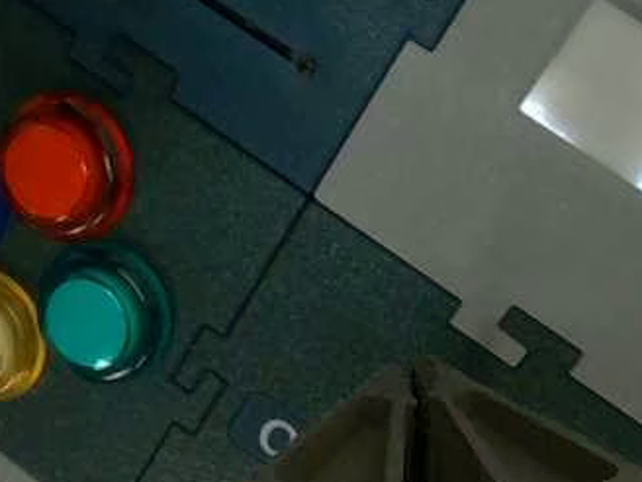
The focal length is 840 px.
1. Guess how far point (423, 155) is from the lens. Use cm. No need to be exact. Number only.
16
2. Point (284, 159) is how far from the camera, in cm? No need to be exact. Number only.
17
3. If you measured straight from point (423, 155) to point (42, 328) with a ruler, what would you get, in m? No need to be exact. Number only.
0.10
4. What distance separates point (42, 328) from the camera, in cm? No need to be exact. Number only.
19
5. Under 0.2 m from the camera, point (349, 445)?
Yes.
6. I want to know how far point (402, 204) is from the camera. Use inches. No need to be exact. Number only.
7
